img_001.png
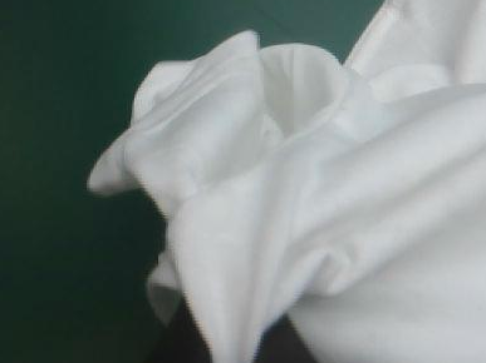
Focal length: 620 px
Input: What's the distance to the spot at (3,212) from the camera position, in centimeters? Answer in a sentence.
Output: The spot at (3,212) sits 29.8cm from the camera.
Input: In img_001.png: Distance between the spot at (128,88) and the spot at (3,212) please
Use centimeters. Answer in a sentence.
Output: Between the spot at (128,88) and the spot at (3,212), the distance is 8.5cm.
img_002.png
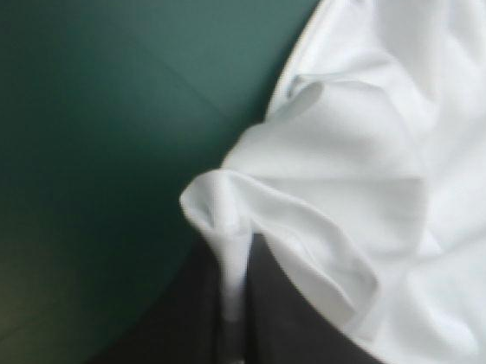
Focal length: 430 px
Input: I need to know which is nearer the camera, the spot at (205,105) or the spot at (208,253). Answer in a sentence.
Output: The nearer to the camera, of the spot at (205,105) and the spot at (208,253), is the spot at (208,253).
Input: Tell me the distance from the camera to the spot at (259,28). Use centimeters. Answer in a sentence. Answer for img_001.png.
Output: The camera sees the spot at (259,28) at a depth of 30.1cm.
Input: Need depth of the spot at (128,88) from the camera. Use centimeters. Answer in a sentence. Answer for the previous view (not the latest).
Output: The range from the camera to the spot at (128,88) is 30.3cm.
